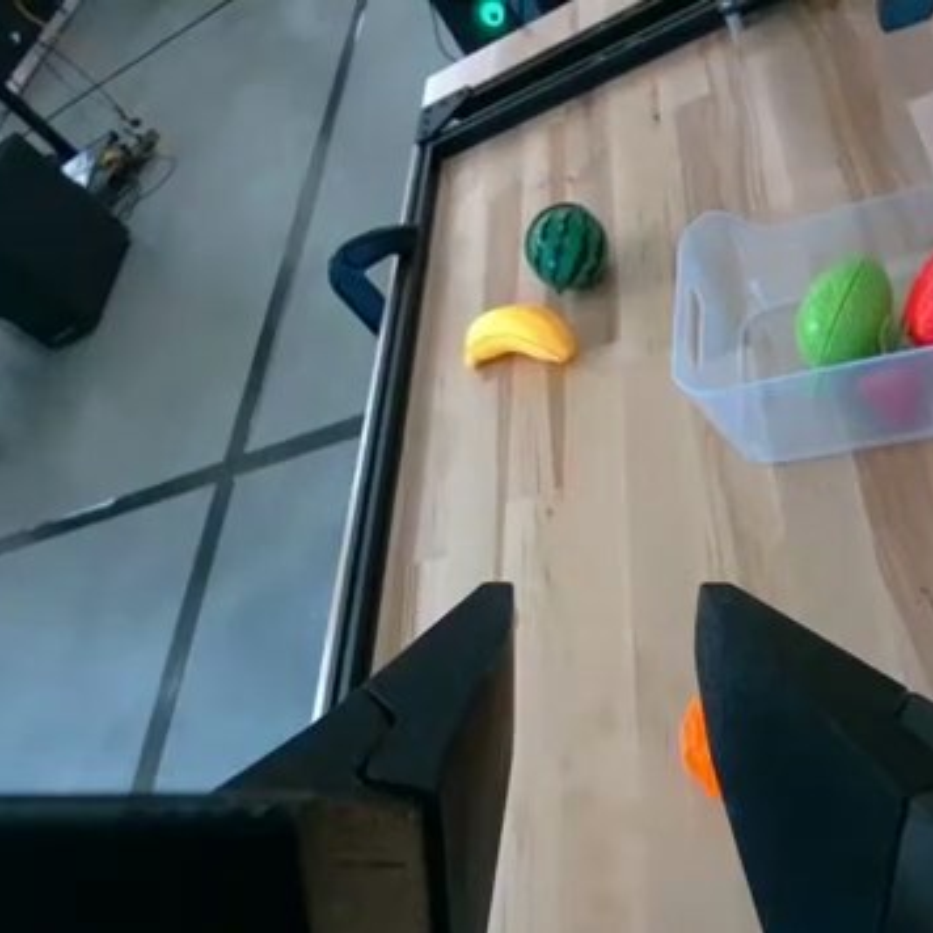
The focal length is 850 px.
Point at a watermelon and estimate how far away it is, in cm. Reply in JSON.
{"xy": [564, 234], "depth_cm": 60.9}
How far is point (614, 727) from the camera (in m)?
0.455
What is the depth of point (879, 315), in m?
0.467
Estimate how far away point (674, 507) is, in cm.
50.8
